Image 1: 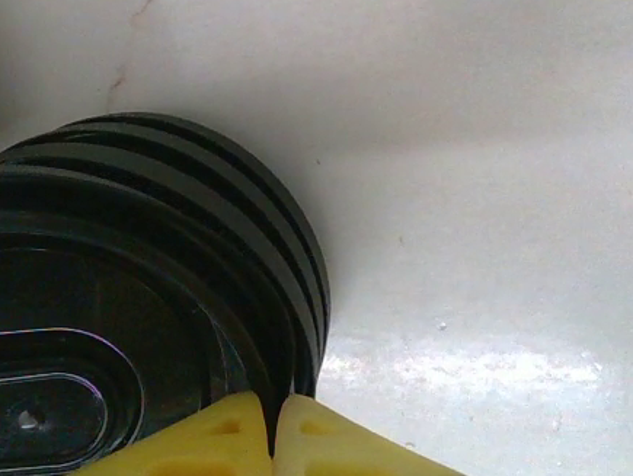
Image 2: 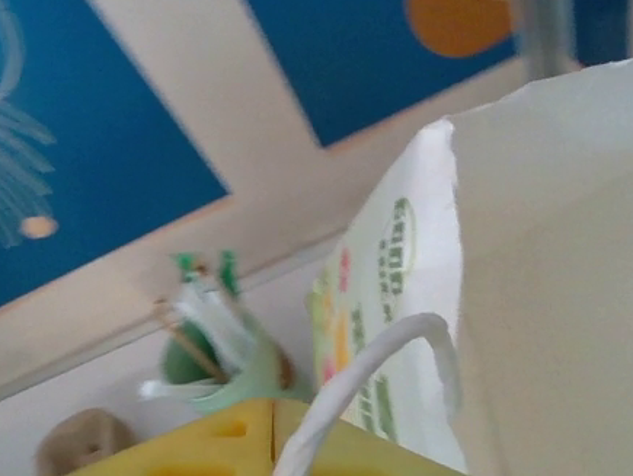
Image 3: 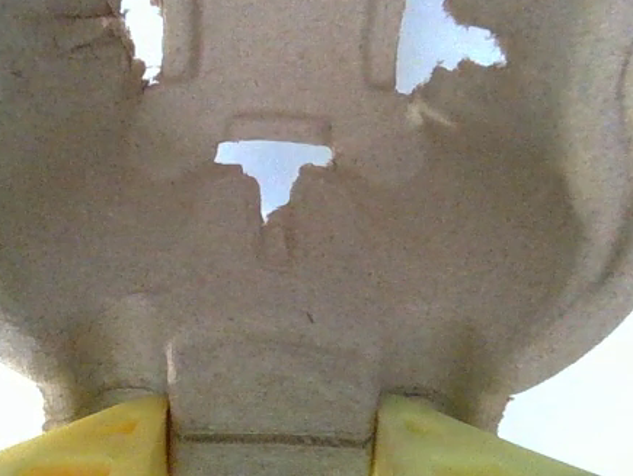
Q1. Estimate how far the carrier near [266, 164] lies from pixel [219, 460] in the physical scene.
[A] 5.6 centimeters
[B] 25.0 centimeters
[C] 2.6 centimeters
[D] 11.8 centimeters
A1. [A]

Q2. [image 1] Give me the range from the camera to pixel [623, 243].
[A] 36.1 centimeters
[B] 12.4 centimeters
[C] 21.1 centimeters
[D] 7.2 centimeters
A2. [B]

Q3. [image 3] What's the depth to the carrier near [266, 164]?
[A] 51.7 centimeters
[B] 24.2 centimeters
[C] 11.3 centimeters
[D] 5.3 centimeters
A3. [C]

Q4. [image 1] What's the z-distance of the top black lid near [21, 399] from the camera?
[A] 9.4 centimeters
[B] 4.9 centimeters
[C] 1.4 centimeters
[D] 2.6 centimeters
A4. [A]

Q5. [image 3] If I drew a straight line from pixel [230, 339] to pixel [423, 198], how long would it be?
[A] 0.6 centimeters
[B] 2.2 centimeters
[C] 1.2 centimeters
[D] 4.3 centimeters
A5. [D]

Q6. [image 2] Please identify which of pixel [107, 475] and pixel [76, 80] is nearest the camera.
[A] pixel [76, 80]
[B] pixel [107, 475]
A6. [B]

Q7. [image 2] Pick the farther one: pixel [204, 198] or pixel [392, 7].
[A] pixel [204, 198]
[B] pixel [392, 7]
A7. [A]

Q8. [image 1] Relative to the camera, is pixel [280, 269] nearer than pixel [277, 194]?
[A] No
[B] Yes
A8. [B]

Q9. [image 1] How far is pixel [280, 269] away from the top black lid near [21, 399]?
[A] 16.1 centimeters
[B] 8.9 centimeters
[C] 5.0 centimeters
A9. [C]

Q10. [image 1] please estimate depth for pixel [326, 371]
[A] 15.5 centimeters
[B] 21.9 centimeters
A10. [A]

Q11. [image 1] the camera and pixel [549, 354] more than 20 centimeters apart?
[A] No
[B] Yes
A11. [A]

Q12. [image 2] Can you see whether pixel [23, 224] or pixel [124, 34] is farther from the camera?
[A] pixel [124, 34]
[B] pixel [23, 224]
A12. [B]

